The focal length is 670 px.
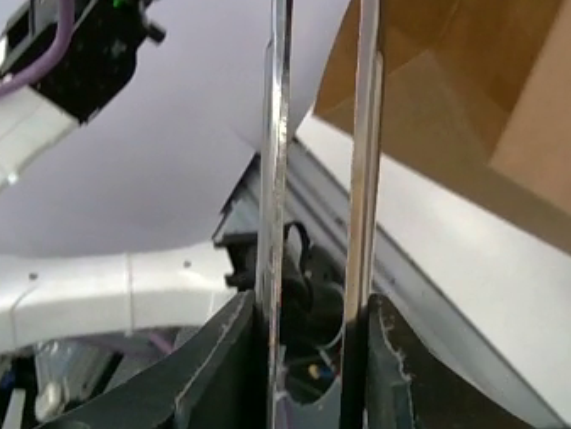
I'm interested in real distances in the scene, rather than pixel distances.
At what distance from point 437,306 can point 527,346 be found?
103 mm

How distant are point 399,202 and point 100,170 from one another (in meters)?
0.376

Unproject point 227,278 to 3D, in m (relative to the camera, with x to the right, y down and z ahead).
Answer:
(-0.048, 0.055, 0.564)

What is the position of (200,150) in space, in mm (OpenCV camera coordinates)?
(-107, -82, 867)

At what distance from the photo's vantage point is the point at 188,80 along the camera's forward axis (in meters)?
0.814

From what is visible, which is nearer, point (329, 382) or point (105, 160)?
point (329, 382)

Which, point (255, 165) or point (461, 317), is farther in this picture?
point (255, 165)

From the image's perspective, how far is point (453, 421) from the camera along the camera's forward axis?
3.05 inches

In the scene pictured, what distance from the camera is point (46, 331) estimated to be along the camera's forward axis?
20.56 inches

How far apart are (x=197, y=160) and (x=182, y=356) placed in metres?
0.777

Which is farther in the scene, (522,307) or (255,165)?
(255,165)

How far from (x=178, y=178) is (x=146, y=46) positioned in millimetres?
178

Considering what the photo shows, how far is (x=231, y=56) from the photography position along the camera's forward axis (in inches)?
32.24

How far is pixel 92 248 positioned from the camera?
2.866 ft

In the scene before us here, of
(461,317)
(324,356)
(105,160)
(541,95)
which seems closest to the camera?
(541,95)

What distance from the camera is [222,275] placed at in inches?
22.21

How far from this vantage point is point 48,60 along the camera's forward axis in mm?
391

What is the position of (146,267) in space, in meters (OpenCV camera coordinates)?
(-0.113, 0.044, 0.556)

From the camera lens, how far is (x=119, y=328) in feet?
1.789

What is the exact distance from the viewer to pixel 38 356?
1.202 metres

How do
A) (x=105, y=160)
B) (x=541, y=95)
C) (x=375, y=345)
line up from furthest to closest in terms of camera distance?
(x=105, y=160) → (x=541, y=95) → (x=375, y=345)

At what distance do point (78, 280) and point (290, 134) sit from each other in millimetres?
414

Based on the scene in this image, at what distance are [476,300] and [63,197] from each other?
1.694ft
